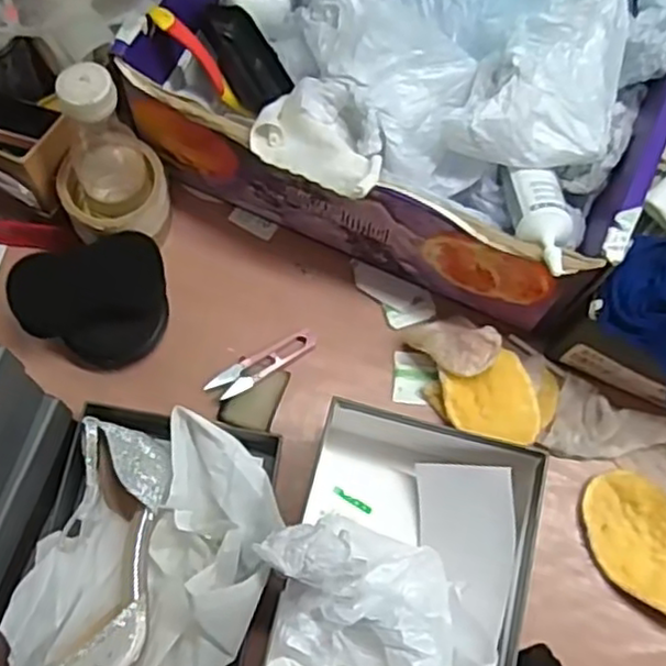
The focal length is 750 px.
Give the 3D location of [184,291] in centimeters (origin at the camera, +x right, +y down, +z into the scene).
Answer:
(-13.4, -3.7, 66.2)

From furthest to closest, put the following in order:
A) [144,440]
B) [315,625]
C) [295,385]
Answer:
[295,385]
[144,440]
[315,625]

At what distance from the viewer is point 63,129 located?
59.1 centimetres

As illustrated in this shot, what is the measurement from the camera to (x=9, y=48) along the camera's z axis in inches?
25.25

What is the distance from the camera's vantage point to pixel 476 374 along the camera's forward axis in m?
0.61

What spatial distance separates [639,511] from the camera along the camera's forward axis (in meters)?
0.60

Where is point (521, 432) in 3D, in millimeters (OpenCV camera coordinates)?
(149, 80, 610)

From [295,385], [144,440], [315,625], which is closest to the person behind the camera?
[315,625]

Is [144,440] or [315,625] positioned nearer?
[315,625]

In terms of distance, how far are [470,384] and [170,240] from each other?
29.5 centimetres

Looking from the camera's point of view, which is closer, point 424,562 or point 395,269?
point 424,562

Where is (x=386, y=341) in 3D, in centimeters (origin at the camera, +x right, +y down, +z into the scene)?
(4.5, 0.8, 65.2)

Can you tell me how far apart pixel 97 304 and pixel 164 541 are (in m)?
0.20

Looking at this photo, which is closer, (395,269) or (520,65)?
(520,65)

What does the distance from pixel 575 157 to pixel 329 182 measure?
18.0 centimetres

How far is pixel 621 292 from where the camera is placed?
561 mm

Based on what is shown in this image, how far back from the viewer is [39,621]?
501 mm

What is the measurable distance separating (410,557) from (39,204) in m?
0.42

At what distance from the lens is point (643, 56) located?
597 millimetres

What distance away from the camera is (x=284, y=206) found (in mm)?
642

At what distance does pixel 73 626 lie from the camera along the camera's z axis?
20.76 inches

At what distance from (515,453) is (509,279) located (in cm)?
14.3

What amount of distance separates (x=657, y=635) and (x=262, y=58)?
569 mm
